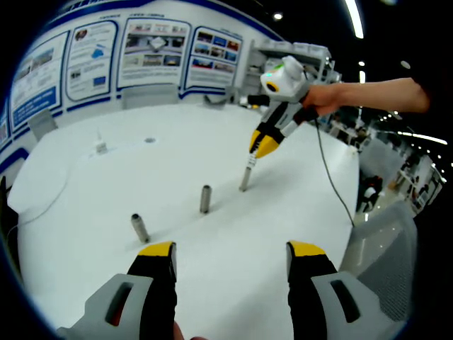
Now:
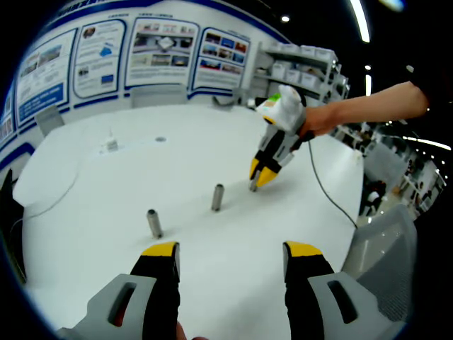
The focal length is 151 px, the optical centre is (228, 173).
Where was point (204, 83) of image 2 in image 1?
[197, 82]
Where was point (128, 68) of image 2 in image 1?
[120, 69]
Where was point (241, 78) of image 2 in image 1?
[233, 76]
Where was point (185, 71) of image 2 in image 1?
[177, 71]
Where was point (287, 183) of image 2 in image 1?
[281, 181]
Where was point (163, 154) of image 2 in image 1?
[153, 155]
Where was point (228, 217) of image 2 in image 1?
[219, 219]
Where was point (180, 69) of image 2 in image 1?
[172, 68]
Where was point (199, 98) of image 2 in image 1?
[191, 98]
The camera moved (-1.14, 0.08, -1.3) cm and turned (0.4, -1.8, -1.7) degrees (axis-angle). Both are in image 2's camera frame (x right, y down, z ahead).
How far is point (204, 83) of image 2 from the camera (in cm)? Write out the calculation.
In image 1: (197, 82)
Lens distortion: too large to triangulate
Depth by eye ≈ 205.2 cm
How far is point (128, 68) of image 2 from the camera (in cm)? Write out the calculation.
In image 1: (120, 69)
Lens distortion: too large to triangulate
Depth by eye ≈ 122.4 cm
